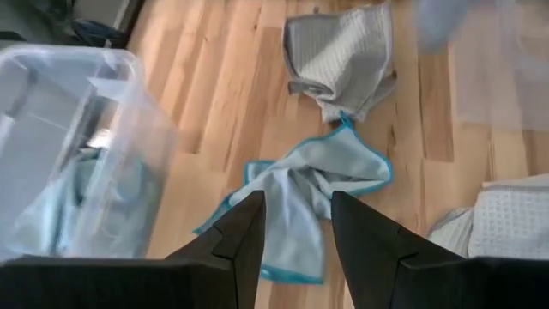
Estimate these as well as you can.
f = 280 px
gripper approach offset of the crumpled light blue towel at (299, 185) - 21 cm.
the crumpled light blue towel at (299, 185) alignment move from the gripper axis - Right 2 cm, then down 10 cm.
